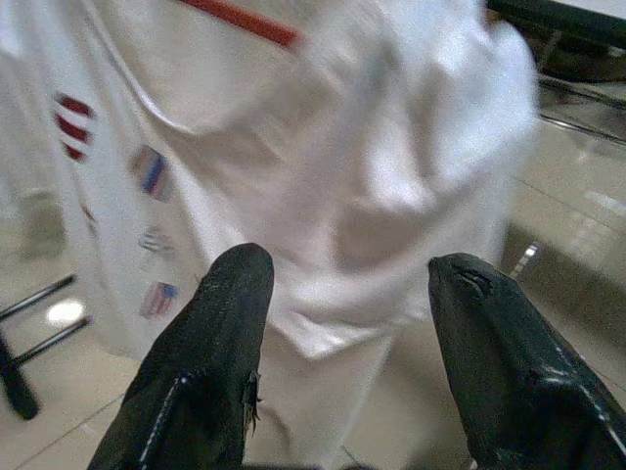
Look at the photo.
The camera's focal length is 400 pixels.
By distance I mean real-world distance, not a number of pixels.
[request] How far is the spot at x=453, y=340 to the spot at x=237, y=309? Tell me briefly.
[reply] It's about 4.5 cm.
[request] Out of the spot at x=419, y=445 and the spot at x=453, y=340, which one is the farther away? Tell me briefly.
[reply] Probably the spot at x=419, y=445.
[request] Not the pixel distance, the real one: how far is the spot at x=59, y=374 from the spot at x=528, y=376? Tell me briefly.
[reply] I get 99.3 cm.
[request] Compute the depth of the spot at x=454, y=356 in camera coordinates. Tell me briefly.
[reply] 8.2 cm or so.
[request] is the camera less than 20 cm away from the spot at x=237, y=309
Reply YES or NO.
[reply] YES
